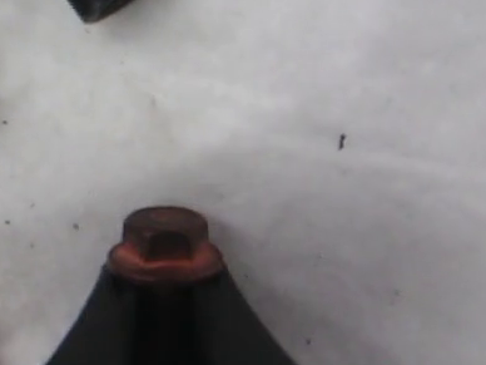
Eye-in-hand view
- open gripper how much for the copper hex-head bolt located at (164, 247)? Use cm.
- 1.7 centimetres
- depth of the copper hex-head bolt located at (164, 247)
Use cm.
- 10.2 centimetres
